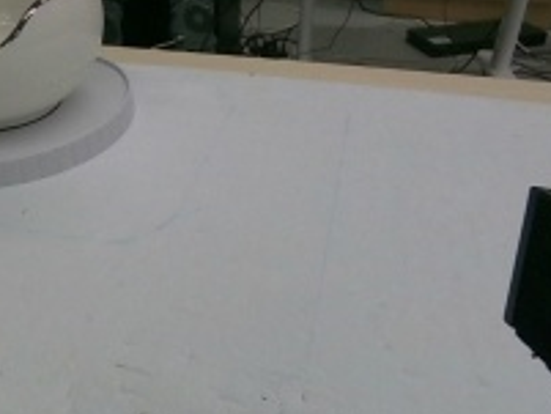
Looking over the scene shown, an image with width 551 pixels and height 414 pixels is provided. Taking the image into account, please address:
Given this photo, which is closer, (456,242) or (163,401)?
(163,401)

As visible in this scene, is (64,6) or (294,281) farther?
(64,6)

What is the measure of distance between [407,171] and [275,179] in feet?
0.226

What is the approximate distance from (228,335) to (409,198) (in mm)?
127

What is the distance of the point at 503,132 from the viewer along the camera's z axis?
0.366 metres

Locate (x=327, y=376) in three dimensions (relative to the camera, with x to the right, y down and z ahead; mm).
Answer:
(17, 59, 215)

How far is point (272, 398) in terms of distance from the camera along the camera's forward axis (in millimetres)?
205

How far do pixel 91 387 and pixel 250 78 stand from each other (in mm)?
270

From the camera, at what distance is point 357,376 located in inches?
8.51

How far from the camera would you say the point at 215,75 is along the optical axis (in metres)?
0.419

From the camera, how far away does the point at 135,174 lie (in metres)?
0.311

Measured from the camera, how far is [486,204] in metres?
0.307

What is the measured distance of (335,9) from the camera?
98.99 inches

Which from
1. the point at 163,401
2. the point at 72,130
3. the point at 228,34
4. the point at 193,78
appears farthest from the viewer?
the point at 228,34

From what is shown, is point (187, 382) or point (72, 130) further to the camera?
point (72, 130)

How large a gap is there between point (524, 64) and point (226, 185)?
6.662 feet

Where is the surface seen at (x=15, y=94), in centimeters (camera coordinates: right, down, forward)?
(-13.5, -5.9, 29.0)

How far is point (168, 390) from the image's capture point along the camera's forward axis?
203 mm

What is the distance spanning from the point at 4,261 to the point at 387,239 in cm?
17.1

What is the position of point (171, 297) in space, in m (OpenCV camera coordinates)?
(-0.043, 0.037, 0.239)

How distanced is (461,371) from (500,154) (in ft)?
0.526

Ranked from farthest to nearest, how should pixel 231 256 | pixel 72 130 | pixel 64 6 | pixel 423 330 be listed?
pixel 72 130, pixel 64 6, pixel 231 256, pixel 423 330

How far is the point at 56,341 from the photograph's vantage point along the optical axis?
0.215m
